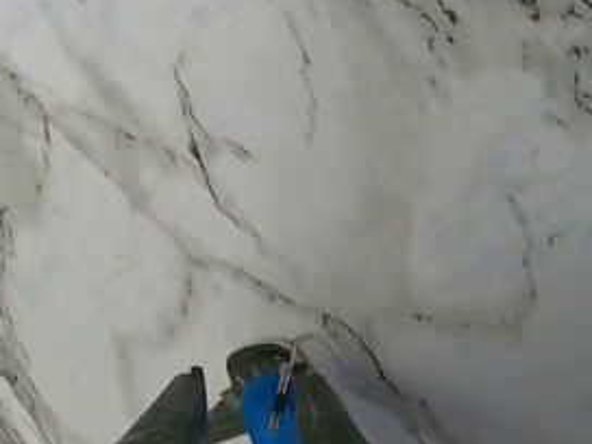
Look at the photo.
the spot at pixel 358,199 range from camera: 135 millimetres
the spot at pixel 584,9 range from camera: 104 millimetres
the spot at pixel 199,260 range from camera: 161 millimetres
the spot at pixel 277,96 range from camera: 135 millimetres
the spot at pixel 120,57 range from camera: 151 millimetres
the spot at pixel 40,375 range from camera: 213 millimetres
